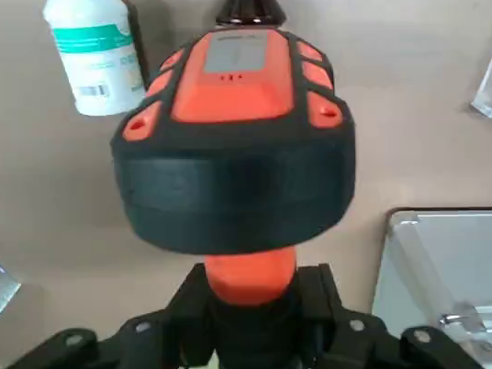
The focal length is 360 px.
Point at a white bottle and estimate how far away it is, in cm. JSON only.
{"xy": [86, 16], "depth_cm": 19.8}
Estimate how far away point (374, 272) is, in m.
0.366
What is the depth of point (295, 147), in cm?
7.4
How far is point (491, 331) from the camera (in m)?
0.215
